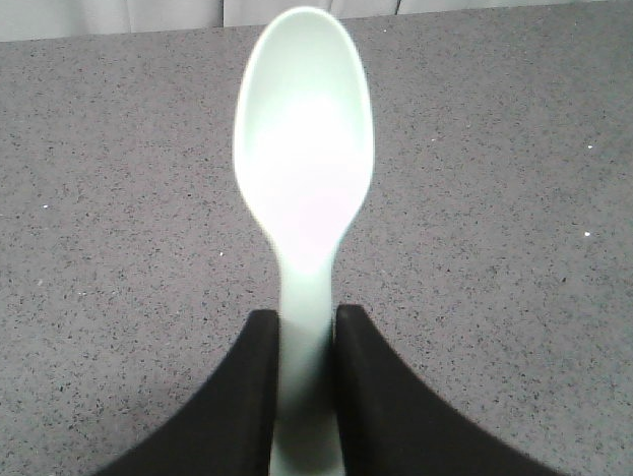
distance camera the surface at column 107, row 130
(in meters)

It's roughly 0.480 meters from the lens.

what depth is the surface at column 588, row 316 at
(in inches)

I'd estimate 17.6 inches.

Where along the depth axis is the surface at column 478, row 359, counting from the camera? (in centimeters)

The surface at column 478, row 359 sits about 41.2 centimeters away.

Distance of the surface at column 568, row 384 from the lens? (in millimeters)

Roughly 411 millimeters from the viewpoint.

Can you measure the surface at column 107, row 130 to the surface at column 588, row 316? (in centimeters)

About 47.3 centimeters.

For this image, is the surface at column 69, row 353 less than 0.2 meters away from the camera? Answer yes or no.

no

